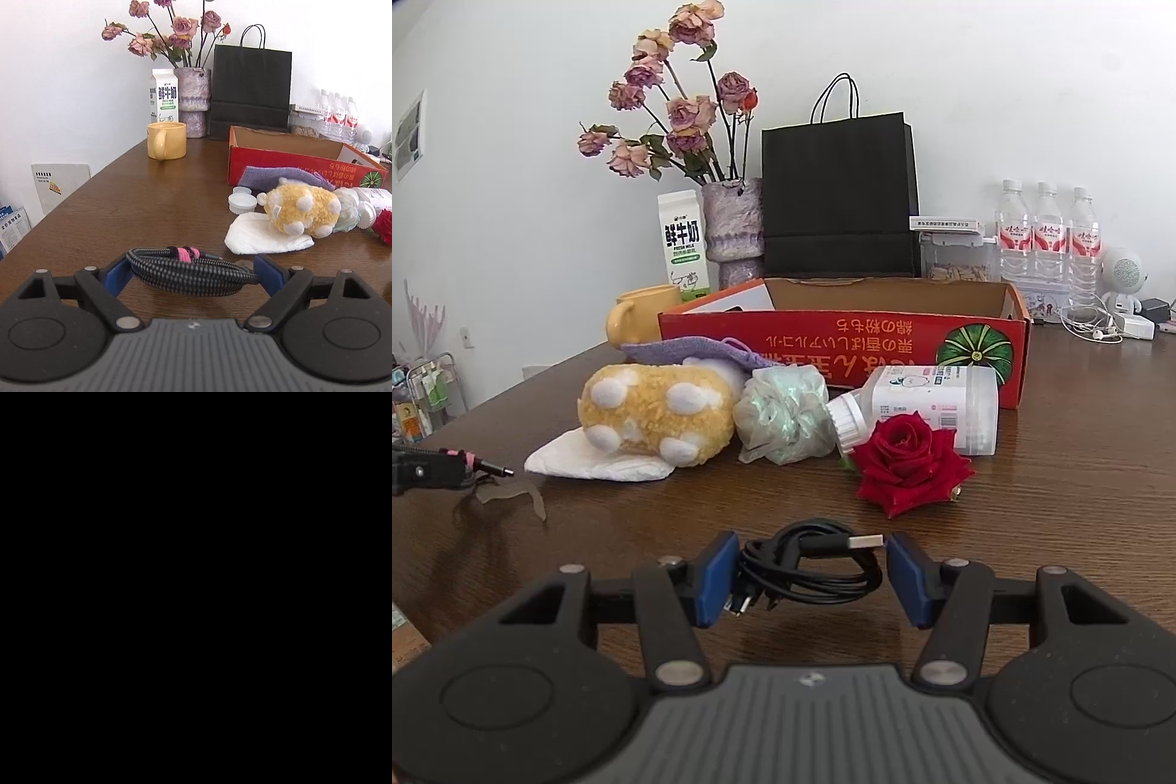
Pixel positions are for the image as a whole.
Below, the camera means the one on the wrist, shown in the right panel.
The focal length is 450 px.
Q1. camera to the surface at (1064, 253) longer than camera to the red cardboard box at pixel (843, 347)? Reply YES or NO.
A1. YES

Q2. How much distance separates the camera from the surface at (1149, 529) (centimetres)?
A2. 16.6 centimetres

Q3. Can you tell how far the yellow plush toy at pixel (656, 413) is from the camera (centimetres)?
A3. 25.6 centimetres

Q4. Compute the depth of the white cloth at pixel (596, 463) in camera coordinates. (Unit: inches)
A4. 10.5 inches

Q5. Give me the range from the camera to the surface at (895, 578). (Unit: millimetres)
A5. 111 millimetres

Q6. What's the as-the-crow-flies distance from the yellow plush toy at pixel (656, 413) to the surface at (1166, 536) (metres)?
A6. 0.293 metres

